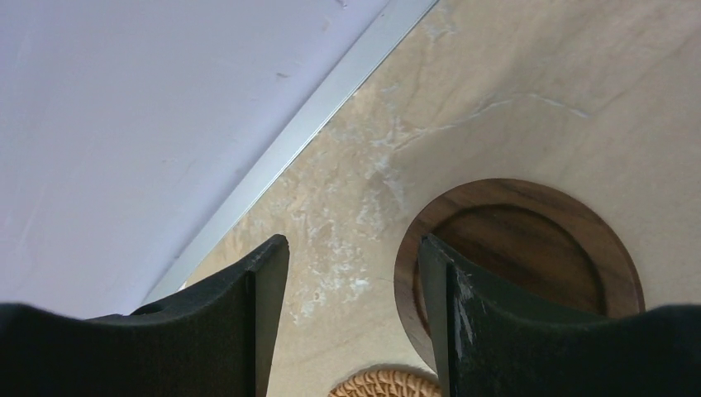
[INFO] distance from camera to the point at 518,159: 13.8 centimeters.
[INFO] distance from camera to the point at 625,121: 11.9 centimeters.
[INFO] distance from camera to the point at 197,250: 26.9 centimeters.
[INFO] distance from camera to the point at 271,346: 12.1 centimeters.
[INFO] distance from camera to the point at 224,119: 19.9 centimeters.
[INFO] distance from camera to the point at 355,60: 18.4 centimeters.
